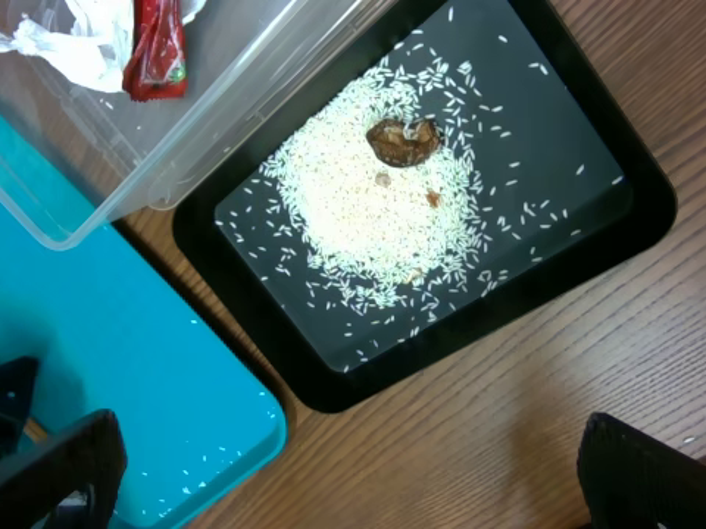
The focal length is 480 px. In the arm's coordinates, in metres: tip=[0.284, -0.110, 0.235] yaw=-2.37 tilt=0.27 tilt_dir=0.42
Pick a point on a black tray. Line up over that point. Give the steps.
Black tray: at (341, 357)
Spot straight below the gripper: (443, 199)
Offset right in the picture: about -0.071 m
Offset up in the picture: about -0.130 m
Picture right, in the arm's axes = (cos(yaw), sin(yaw)) = (cos(-2.37), sin(-2.37)) = (-0.717, -0.697)
Picture up, in the arm's axes = (-sin(yaw), cos(yaw)) = (0.697, -0.717)
Move = offset right * picture right + offset up * picture up = -0.071 * (-0.717, -0.697) + (-0.130) * (0.697, -0.717) = (-0.040, 0.143) m
New position = tip + move = (0.284, -0.110) + (-0.040, 0.143) = (0.244, 0.033) m
Length of the move = sqrt((-0.040)^2 + 0.143^2) = 0.148 m
Lined up already (within 0.02 m)? 0.148 >= 0.02, so no
